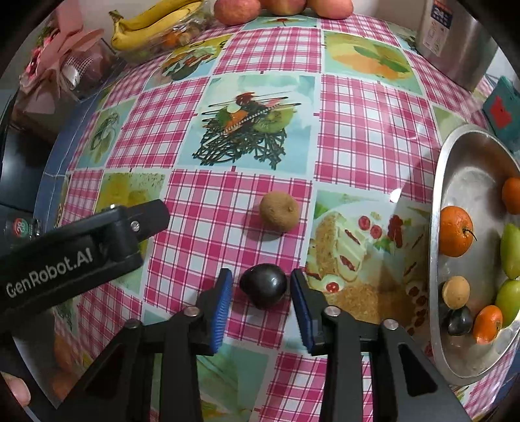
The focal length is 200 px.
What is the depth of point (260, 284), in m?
0.113
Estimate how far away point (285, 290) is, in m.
0.121
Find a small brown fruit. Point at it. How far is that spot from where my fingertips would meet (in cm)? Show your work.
Where the fingertips would meet: pixel (260, 278), depth ≈ 12.9 cm
Small brown fruit: pixel (279, 207), depth ≈ 11.7 cm
Forward = object depth − fingertip depth = 11.7 − 12.9 = -1.2 cm
Right of the fingertips ≈ 1.1 cm
Down from the fingertips ≈ -4.6 cm
Straight-line distance = √(forward² + right² + down²) = √((-1.2)² + 1.1² + (-4.6)²) = 4.9 cm
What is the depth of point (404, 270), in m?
0.112
